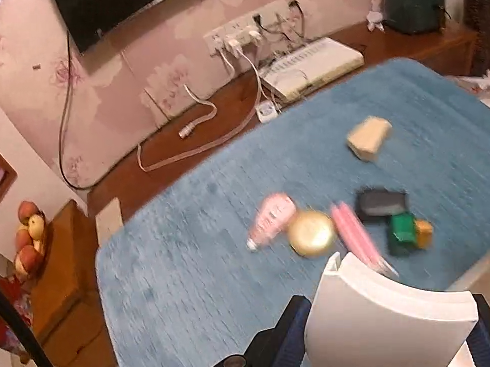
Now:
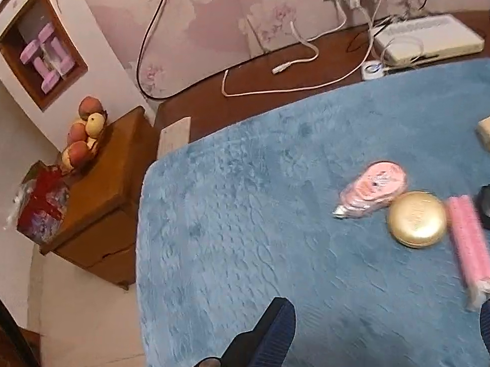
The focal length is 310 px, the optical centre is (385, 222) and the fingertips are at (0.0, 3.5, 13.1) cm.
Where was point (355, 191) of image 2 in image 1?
[260, 226]
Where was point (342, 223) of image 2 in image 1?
[257, 255]
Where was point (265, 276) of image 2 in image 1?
[211, 313]
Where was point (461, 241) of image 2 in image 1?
[348, 240]
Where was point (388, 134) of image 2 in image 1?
[277, 171]
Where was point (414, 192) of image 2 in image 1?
[304, 213]
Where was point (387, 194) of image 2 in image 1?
[283, 222]
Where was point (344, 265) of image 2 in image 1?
[267, 286]
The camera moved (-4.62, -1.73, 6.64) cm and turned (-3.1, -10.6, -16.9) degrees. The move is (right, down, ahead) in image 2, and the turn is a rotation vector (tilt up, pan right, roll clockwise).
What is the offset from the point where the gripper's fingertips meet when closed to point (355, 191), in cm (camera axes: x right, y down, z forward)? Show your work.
Match in image 1: (260, 226)
Lens distortion: too large to triangulate
Depth by eye ~ 28.9 cm
Right of the camera = (x - centre x) * depth / focal length = (355 - 385) * 28.9 / 310 = -2.8 cm
Down from the camera = (y - centre y) * depth / focal length = (191 - 222) * 28.9 / 310 = -2.9 cm
Offset = (right, down, depth) - fingertips = (-2.8, -2.9, 28.9) - (0.0, 3.5, 13.1) = (-2.8, -6.4, 15.8) cm
Between the fingers? no
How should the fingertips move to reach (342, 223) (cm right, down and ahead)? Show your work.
Match in image 1: (257, 255)
Lens distortion: too large to triangulate
Depth by eye ~ 29.4 cm
Right of the camera = (x - centre x) * depth / focal length = (342 - 385) * 29.4 / 310 = -4.1 cm
Down from the camera = (y - centre y) * depth / focal length = (223 - 222) * 29.4 / 310 = 0.1 cm
Offset = (right, down, depth) - fingertips = (-4.1, 0.1, 29.4) - (0.0, 3.5, 13.1) = (-4.1, -3.4, 16.3) cm
Between the fingers? no
